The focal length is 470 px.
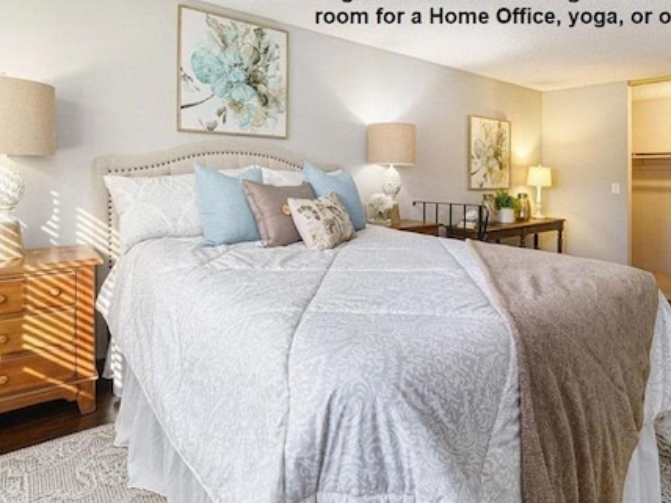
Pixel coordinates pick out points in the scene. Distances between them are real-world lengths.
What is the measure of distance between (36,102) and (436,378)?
6.85 ft

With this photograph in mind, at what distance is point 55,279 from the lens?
205 cm

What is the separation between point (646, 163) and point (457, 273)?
15.2 ft

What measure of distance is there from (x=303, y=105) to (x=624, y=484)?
2855 mm

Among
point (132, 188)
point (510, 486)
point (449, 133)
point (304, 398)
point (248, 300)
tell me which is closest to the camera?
point (304, 398)

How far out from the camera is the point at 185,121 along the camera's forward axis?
9.51ft

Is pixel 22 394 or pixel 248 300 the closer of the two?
pixel 248 300

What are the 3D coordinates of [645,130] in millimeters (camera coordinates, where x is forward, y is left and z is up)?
(5239, -3183, 1268)

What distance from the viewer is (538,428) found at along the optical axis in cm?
115

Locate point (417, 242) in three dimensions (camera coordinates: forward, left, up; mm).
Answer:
(2362, -390, 50)

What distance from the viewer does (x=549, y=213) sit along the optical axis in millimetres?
5976

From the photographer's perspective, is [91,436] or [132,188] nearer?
[91,436]

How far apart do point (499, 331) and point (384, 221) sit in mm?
2719

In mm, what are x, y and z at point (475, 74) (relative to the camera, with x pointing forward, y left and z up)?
(4905, -1405, 1807)

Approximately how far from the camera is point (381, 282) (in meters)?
1.52

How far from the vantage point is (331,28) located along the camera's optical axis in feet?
11.4

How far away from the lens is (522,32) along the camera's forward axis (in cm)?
359

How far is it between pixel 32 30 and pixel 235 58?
1218 millimetres

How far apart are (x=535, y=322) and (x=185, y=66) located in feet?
8.35

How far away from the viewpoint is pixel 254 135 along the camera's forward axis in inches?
127

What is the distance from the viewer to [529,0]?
3061 mm

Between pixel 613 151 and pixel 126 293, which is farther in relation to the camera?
pixel 613 151

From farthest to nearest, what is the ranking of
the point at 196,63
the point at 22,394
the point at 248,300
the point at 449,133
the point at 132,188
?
the point at 449,133 > the point at 196,63 > the point at 132,188 > the point at 22,394 > the point at 248,300
